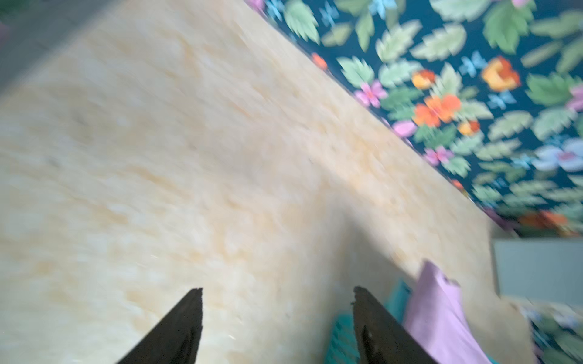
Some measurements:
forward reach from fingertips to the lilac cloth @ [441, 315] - 6.7 centimetres
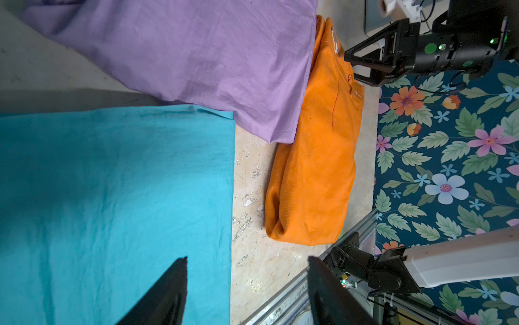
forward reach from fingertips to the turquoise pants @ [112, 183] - 4.8 centimetres
